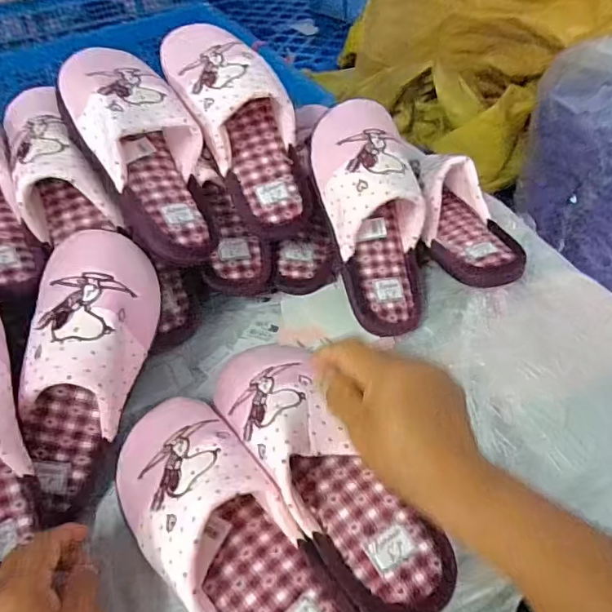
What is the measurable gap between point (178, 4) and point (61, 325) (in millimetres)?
1376

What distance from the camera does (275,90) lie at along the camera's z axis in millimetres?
514

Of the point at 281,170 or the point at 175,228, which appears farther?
the point at 281,170

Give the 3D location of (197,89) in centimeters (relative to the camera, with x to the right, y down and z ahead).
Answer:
(-11.1, -22.3, 52.9)

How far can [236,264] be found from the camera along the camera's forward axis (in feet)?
1.82

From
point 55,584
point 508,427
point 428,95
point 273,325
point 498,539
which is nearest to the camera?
point 498,539

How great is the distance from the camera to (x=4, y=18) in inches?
58.33

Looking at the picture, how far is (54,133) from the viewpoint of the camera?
1.636 ft

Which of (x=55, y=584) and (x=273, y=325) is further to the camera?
(x=273, y=325)

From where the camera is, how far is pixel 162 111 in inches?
19.52

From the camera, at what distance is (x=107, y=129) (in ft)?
1.55

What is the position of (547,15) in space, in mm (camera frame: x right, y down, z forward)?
(521, -625, 1106)

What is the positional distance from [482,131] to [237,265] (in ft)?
2.59

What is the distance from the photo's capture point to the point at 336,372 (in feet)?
1.15

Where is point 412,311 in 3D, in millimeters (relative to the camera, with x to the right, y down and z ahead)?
(113, 6, 544)

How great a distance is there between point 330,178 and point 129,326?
248mm

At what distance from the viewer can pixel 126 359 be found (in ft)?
1.48

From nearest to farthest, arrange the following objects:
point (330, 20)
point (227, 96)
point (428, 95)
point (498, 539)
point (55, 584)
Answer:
point (498, 539), point (55, 584), point (227, 96), point (428, 95), point (330, 20)

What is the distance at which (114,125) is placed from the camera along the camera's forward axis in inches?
18.46

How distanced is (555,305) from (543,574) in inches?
12.04

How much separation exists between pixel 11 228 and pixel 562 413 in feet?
1.77

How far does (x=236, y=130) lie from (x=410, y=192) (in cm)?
20.1

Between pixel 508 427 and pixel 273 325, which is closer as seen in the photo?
pixel 508 427
